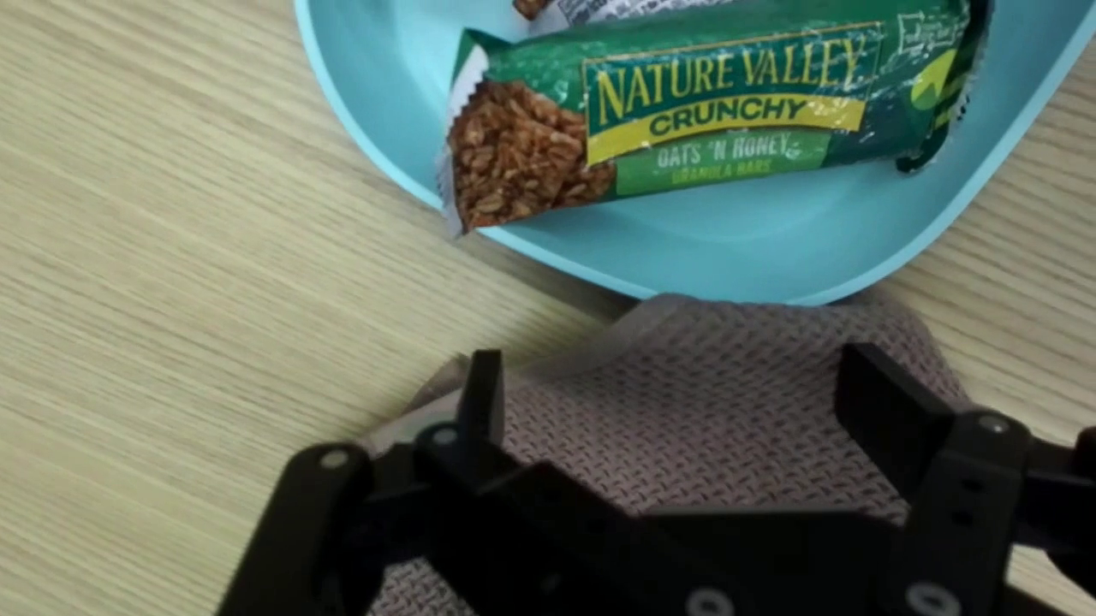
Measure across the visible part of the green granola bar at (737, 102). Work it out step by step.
Real size ≈ 12.3 cm
Edges: (448, 134), (965, 77)
Apparent size = √((965 - 448)² + (134 - 77)²) = 520 px
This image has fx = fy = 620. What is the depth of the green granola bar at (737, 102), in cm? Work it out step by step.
Depth = focal length · real size / apparent size = 620 · 12.3 / 520 = 14.7 cm
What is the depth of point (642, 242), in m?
0.192
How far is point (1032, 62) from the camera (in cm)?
14.8
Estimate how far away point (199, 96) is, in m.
0.206
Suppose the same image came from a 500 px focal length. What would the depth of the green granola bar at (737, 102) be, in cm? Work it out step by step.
Depth = focal length · real size / apparent size = 500 · 12.3 / 520 = 11.8 cm
